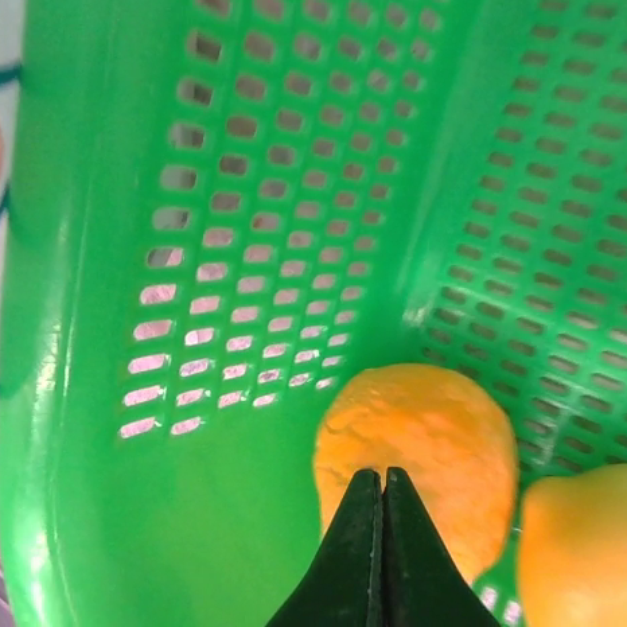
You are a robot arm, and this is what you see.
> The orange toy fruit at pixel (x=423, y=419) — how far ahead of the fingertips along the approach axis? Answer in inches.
1.2
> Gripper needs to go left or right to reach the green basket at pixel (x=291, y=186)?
left
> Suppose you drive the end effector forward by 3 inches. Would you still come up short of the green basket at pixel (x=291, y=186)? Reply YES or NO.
NO
